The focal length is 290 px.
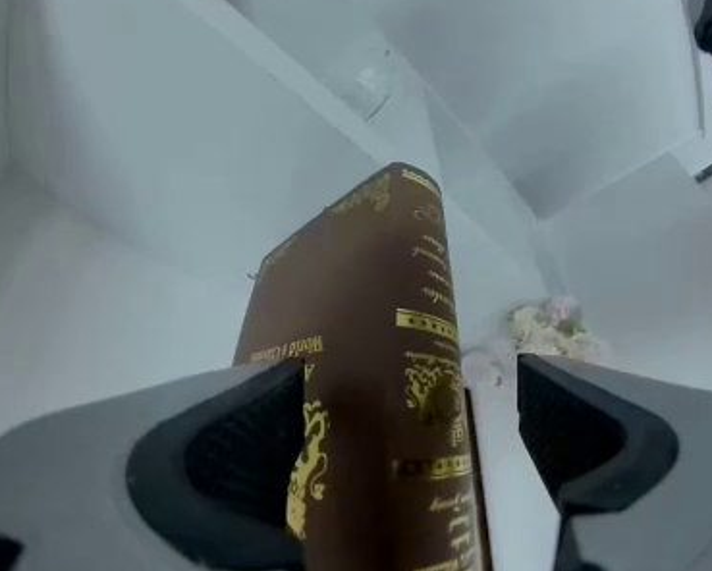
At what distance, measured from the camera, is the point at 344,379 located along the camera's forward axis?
9.3cm

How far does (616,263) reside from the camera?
44.6cm

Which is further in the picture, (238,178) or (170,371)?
(170,371)

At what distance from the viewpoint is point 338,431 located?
0.087 m

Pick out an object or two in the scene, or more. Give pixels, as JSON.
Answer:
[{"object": "book", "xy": [398, 462]}]

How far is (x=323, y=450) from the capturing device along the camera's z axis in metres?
0.090

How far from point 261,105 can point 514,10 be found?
53.4 cm

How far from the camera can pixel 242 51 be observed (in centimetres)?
11.5

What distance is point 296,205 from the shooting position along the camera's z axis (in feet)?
0.664

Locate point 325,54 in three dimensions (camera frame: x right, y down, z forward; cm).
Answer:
(-5.6, -31.0, 32.4)

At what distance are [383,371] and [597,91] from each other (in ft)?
2.331

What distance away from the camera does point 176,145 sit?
0.164 m

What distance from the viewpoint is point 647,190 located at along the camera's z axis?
0.416 meters

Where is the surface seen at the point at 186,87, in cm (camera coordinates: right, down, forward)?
(-10.0, -10.2, 13.1)

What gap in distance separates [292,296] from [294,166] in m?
0.093

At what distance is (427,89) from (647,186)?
547mm

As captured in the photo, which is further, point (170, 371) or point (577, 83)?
point (577, 83)

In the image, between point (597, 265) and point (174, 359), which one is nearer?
point (174, 359)
